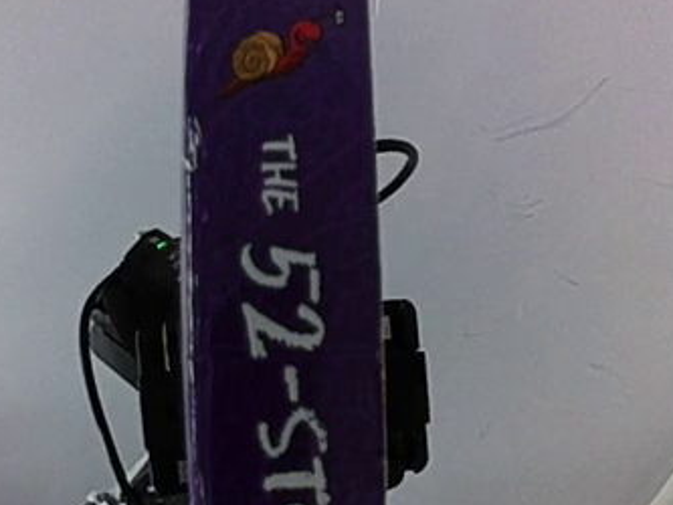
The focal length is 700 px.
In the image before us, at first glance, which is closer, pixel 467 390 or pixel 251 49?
pixel 251 49

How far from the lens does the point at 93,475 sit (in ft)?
2.034

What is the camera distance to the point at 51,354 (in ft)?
2.010

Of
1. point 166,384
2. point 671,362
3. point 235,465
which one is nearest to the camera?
point 235,465

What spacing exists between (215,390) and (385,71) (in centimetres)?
54.2

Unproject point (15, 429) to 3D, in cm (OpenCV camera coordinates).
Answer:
(-31.9, 16.9, 62.4)

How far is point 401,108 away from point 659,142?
230 millimetres

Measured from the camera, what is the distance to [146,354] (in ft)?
0.751

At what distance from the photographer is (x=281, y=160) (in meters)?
0.074

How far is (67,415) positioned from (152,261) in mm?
377

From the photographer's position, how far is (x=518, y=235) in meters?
0.582

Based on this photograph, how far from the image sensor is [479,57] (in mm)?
575

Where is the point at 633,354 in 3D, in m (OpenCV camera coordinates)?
(0.265, 0.086, 0.579)

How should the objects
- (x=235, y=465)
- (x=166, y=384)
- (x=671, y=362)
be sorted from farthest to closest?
(x=671, y=362) > (x=166, y=384) > (x=235, y=465)

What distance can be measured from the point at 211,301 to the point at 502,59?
55.3 centimetres

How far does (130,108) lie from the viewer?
0.589 meters

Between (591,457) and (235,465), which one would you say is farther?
(591,457)

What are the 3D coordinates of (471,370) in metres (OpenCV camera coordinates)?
(0.118, 0.102, 0.592)

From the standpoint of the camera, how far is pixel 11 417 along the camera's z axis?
623 mm

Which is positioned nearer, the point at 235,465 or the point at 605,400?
the point at 235,465

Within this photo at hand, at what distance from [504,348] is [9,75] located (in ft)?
1.696

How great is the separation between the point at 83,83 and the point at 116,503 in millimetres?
384

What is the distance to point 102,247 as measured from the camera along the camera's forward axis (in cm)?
60.0
